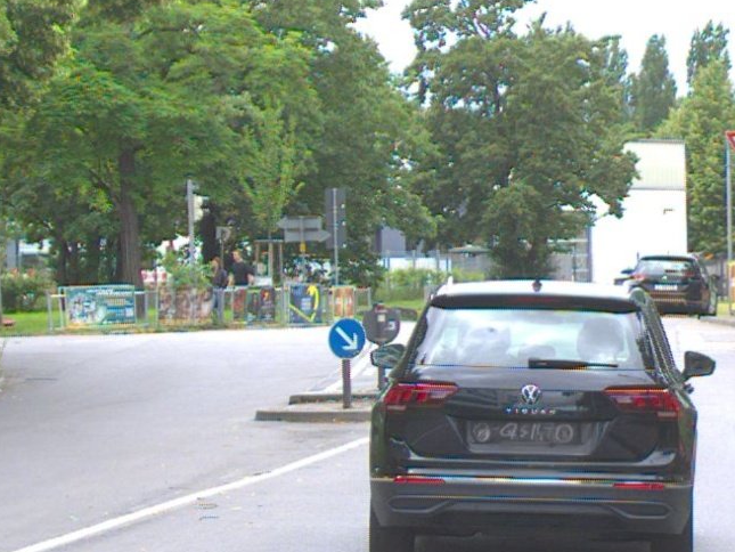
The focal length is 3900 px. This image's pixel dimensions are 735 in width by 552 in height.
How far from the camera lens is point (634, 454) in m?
20.5

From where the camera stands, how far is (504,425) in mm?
20635

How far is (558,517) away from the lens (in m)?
20.5

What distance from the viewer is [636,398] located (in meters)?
20.6

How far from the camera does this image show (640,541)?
2063 centimetres

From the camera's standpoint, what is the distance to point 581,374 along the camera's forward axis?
2056cm
